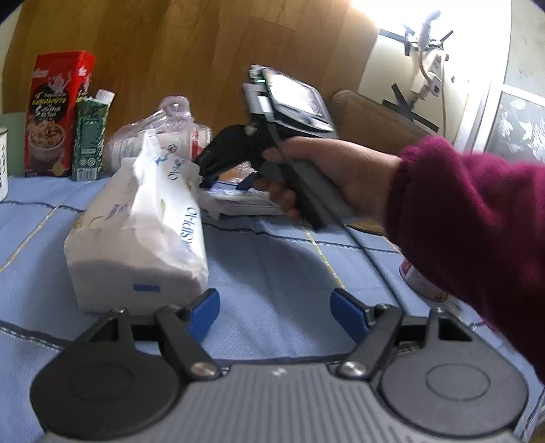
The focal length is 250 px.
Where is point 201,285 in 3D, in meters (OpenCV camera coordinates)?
(-0.045, 0.030, 0.139)

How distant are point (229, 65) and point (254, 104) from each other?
0.241 m

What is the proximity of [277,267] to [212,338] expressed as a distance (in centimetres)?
10.5

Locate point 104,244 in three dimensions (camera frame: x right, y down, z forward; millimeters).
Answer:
(-90, 6, 108)

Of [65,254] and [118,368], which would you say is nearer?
[118,368]

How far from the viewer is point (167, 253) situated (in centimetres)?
12.5

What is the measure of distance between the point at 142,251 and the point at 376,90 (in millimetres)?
562

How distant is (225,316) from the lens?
0.163 meters

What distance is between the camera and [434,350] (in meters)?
0.056

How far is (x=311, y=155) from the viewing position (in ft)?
0.714

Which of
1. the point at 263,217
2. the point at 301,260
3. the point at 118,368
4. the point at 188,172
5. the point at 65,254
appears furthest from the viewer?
the point at 263,217

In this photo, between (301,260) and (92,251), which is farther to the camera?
(301,260)

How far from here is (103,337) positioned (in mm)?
68

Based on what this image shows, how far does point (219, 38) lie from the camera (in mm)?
335

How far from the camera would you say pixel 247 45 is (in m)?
0.355

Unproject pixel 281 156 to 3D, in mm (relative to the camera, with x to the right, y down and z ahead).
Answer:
(3, -70, 225)

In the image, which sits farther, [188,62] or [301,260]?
[188,62]

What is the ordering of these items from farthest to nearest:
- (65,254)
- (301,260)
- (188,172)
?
(301,260) → (188,172) → (65,254)

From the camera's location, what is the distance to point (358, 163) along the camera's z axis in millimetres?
194

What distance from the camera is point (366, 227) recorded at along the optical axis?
15.64 inches

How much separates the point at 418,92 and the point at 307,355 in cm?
60.1

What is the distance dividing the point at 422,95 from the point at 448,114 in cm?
18.2

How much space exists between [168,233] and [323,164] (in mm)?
144
